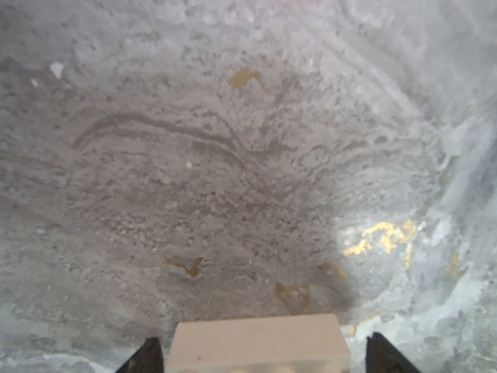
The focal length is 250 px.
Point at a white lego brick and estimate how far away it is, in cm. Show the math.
Location: (258, 361)
Edge pixels: (165, 367), (349, 367)
Size in the image = 349 - 165 = 184 px
True size ~ 6.0 cm
Distance from the camera = focal length * true size / size in the image = 250 * 6.0 / 184 = 8.2 cm
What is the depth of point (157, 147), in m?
0.077
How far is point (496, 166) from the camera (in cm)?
8.8
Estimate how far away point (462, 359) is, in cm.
11.9
